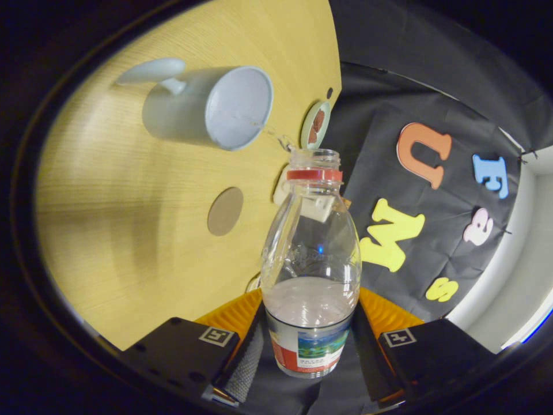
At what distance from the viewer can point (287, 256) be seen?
94 mm

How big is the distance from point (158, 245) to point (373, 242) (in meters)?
0.826

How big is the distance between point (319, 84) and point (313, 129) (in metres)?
0.172

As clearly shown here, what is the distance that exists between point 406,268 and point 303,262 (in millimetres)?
978

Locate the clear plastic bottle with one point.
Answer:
[310, 259]

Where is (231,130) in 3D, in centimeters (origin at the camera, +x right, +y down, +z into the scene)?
(-3.8, -6.9, 13.6)

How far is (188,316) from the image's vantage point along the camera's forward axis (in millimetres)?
376

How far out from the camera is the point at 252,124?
0.151 meters

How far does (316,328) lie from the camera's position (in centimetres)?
8.3

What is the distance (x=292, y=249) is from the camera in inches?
3.70

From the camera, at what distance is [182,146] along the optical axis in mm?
212

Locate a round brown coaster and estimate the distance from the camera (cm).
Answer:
(225,211), 38.1 cm

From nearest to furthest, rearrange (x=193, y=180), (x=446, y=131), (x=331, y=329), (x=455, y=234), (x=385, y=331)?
1. (x=385, y=331)
2. (x=331, y=329)
3. (x=193, y=180)
4. (x=446, y=131)
5. (x=455, y=234)

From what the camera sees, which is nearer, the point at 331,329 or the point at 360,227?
the point at 331,329

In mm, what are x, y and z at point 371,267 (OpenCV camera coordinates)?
(452, 338, 791)

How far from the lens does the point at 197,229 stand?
32.0 centimetres

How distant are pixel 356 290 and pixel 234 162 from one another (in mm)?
310

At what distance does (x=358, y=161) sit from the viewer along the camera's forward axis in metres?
0.725

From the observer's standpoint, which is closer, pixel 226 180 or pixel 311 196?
pixel 311 196

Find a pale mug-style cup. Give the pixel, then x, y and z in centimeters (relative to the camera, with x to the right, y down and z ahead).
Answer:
(207,106), at (-4.9, -7.5, 10.1)
